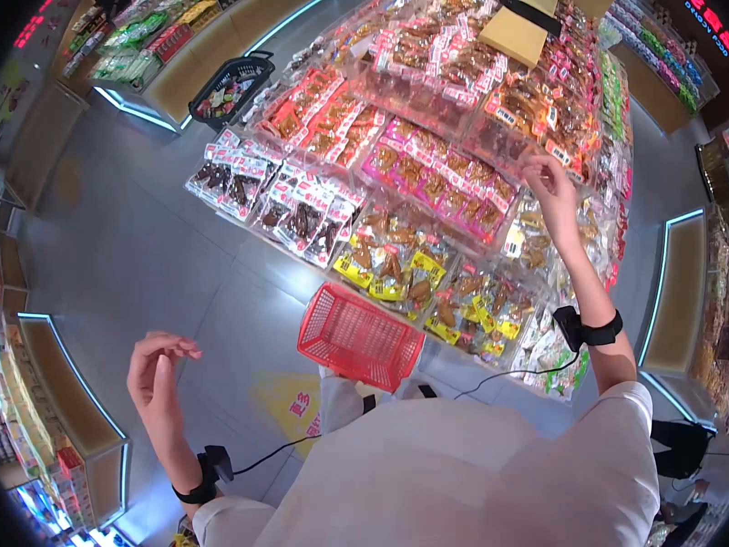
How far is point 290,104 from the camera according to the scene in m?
0.622

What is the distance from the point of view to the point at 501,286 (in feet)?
2.208

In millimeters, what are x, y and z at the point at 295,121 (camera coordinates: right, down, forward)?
(-172, -373, 602)

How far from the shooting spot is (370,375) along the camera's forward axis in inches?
46.40

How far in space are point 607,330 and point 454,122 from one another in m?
0.475

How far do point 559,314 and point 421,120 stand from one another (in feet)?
1.556

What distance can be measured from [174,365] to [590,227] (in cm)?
88.2

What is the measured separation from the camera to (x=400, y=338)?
4.496 feet

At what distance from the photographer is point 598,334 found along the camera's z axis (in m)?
0.259

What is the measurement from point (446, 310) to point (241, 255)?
1.157m

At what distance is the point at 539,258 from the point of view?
1.799 feet

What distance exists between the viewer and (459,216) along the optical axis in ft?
1.907

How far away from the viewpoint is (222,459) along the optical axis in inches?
10.97

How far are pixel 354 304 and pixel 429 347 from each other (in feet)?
1.436

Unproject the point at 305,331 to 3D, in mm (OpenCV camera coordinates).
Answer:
(-251, 244, 1148)

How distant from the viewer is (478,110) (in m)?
0.441

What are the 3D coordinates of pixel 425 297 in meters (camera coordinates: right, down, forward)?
(0.154, 0.061, 0.700)
